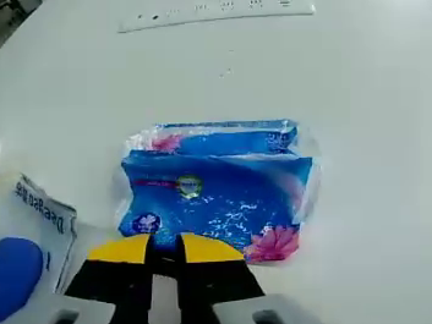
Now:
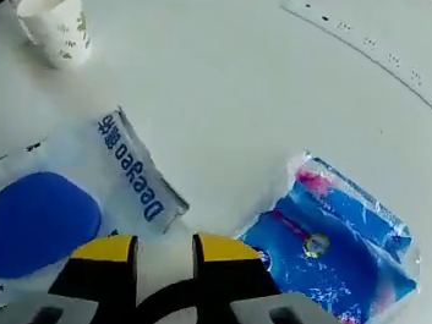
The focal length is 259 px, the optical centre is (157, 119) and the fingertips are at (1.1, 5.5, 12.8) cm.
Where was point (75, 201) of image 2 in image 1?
[23, 247]
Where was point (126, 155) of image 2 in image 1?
[34, 200]
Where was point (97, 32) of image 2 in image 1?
[0, 135]
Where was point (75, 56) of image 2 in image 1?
out of view
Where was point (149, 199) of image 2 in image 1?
[55, 219]
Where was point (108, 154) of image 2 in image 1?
[26, 206]
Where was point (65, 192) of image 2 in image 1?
[13, 245]
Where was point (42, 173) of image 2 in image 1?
out of view
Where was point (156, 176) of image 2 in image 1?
[51, 202]
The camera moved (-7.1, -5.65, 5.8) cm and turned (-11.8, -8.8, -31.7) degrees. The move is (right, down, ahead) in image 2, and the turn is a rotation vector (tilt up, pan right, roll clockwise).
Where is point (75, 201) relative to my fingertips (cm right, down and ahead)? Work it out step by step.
Same point in image 1: (23, 247)
Lens distortion: large, but it has little effect on this depth
Corrected for the turn = (23, 247) rotated by (11.8, 8.8, 31.7) degrees = (46, 115)
Disparity in y = 115 - 201 = -86 px
Pixels from centre = 115 - 119 = -4 px
Depth = (focal length * move down - pixels from centre * move ahead) / disparity = (259 * (-5.65) - (-4) * 5.8) / (-86) = (-1463.35 - (-23.2)) / (-86) = -1440.15 / (-86) = 16.7 cm
Right of the camera ~ -5.7 cm
Down from the camera ~ 5.7 cm
From the fingertips = (right, down, depth) - fingertips = (-5.7, 5.7, 16.7) - (1.1, 5.5, 12.8) = (-6.8, 0.2, 3.9) cm
Would the fingertips close on that exact spot? no
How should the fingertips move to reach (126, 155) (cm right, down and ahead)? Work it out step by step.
Same point in image 1: (34, 200)
Lens distortion: large, but it has little effect on this depth
Corrected for the turn = (34, 200) rotated by (11.8, 8.8, 31.7) degrees = (72, 84)
Disparity in y = 84 - 155 = -71 px
Pixels from centre = 84 - 119 = -35 px
Depth = (focal length * move down - pixels from centre * move ahead) / disparity = (259 * (-5.65) - (-35) * 5.8) / (-71) = (-1463.35 - (-203)) / (-71) = -1260.35 / (-71) = 17.8 cm
Right of the camera = (x - centre x) * depth / focal length = (126 - 157) * 17.8 / 259 = -2.1 cm
Down from the camera = (y - centre y) * depth / focal length = (155 - 119) * 17.8 / 259 = 2.5 cm
From the fingertips = (right, down, depth) - fingertips = (-2.1, 2.5, 17.8) - (1.1, 5.5, 12.8) = (-3.2, -3.0, 5.0) cm
Would the fingertips close on that exact spot? no
